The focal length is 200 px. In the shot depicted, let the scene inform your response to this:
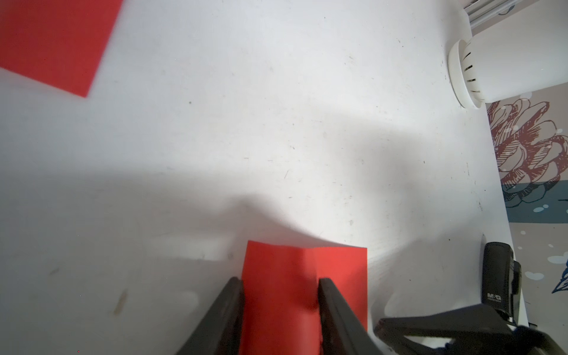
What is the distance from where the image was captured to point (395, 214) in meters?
0.180

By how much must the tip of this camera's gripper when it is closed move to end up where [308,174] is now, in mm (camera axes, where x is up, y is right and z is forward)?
(50, 17, 31)

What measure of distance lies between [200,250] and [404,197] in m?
0.189

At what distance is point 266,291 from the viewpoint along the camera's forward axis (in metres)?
0.086

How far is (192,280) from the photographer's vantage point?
0.281 ft

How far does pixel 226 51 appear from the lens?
10.5 cm

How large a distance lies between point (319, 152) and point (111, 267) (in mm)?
116

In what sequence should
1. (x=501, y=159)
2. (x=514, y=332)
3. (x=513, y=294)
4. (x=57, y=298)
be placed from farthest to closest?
(x=501, y=159) → (x=513, y=294) → (x=514, y=332) → (x=57, y=298)

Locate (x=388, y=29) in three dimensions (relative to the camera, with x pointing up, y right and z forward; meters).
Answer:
(0.151, 0.121, 0.222)

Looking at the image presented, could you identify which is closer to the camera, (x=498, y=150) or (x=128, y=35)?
(x=128, y=35)

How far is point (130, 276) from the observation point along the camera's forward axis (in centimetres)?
7.4

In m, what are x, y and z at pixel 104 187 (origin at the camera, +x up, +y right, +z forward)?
(-0.005, -0.064, 0.072)

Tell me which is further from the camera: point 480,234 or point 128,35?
point 480,234

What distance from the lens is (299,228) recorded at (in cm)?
11.9

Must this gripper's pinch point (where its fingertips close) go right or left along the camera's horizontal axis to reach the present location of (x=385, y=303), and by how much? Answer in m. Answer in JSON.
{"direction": "right", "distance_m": 0.083}

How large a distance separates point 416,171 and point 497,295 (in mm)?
230

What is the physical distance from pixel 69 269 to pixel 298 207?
0.098 m

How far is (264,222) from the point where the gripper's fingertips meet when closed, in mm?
30

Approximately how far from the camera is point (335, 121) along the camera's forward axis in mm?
148

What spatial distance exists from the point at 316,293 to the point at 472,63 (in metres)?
0.426

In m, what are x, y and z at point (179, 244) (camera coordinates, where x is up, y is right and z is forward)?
(-0.028, -0.043, 0.084)

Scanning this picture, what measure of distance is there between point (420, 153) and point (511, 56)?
0.736 feet

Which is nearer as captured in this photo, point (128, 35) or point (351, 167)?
point (128, 35)

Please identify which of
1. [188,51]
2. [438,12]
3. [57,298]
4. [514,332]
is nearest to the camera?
[57,298]

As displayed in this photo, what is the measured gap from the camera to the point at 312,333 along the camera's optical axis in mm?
86

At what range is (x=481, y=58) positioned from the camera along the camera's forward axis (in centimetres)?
30.9

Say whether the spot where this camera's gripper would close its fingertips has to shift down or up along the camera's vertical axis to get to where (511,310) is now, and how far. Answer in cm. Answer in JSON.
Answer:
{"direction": "down", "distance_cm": 11.9}
